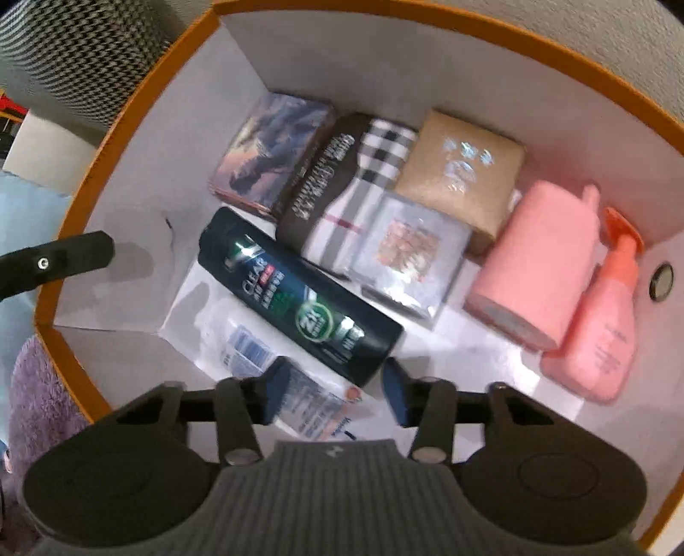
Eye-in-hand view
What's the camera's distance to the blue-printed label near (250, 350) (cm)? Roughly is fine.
I'd say 20 cm.
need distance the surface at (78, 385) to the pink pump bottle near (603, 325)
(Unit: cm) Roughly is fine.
Approximately 26 cm.
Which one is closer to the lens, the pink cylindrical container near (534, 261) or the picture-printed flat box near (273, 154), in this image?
That would be the pink cylindrical container.
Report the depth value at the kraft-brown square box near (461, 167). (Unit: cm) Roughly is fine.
Maybe 14 cm.
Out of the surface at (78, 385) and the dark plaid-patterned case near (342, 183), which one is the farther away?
My answer is the dark plaid-patterned case near (342, 183).
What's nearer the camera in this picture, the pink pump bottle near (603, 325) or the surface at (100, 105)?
The pink pump bottle near (603, 325), by the look of it.
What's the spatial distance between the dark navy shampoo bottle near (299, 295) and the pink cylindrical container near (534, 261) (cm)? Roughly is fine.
Close to 12 cm.
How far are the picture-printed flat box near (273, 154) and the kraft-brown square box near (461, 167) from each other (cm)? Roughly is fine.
It's about 12 cm.
